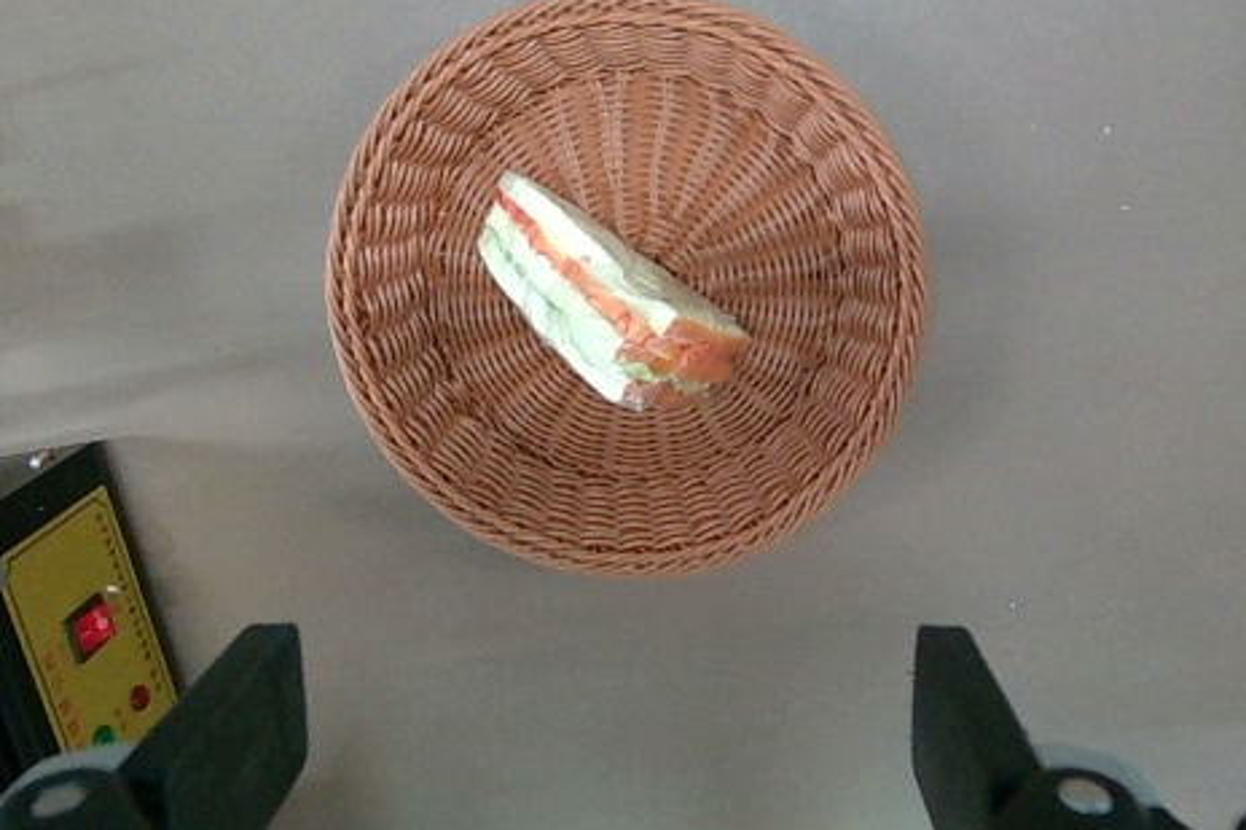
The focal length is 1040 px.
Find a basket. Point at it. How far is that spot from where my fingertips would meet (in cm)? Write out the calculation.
Where the fingertips would meet: pixel (617, 643), depth ≈ 16.3 cm
Basket: pixel (661, 108), depth ≈ 53.0 cm
Ahead = object depth - fingertip depth = 53.0 - 16.3 = 36.7 cm
Right of the fingertips ≈ -0.5 cm
Down from the fingertips ≈ -15.4 cm
Distance = sqrt(ahead^2 + right^2 + down^2) = sqrt(36.7^2 + (-0.5)^2 + (-15.4)^2) = 39.8 cm
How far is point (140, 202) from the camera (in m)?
0.556
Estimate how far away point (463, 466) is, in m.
0.547
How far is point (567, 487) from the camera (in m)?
0.568
